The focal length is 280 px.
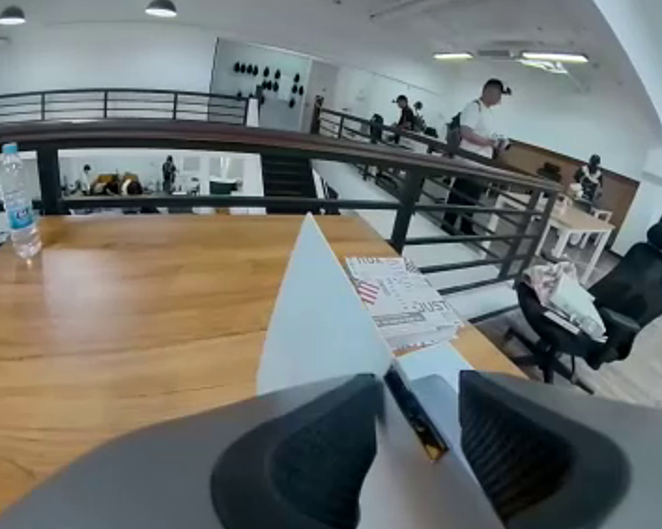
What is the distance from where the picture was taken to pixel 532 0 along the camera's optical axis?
228.1 centimetres

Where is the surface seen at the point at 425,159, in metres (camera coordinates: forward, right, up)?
(1.074, 0.378, 0.440)

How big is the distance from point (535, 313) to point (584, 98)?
5.460 metres

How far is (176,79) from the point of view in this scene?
514.9cm

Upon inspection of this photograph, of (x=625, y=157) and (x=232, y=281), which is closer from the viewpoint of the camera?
(x=232, y=281)

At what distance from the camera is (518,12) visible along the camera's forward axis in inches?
106.27

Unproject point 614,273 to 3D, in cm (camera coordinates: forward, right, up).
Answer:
(106.4, 155.4, -9.0)

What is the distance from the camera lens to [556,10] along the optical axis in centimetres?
217.0

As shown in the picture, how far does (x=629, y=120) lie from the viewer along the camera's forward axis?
104.57 inches

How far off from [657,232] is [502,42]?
5.465m

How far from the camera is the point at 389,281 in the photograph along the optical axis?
587 mm

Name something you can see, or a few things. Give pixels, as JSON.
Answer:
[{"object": "white lid", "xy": [313, 314]}]

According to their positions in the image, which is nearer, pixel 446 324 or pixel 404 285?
pixel 446 324

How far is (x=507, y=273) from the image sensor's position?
1.944m

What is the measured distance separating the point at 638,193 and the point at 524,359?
14.951 feet

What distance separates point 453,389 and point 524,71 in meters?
7.037

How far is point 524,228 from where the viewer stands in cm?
176.7

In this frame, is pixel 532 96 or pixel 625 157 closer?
pixel 625 157
